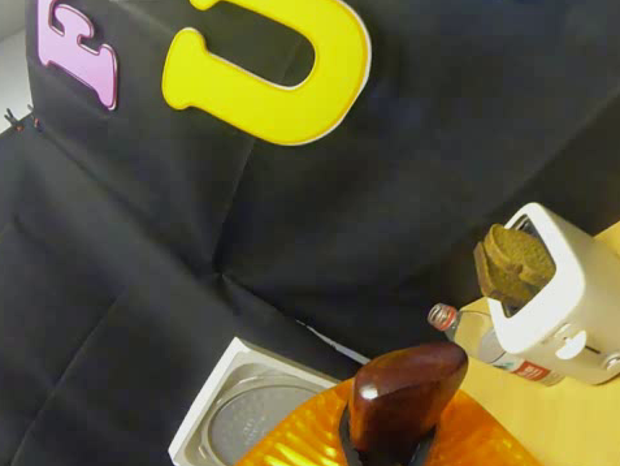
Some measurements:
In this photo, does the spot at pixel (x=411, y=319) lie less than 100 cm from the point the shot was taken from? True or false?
true
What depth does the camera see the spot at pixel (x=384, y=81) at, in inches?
about 20.1 in
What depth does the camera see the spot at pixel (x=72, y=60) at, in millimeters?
about 700 mm
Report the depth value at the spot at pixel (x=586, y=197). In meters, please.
about 0.495 m
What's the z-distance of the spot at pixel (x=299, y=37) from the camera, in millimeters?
about 514 mm
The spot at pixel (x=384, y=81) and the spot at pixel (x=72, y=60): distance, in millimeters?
about 659 mm
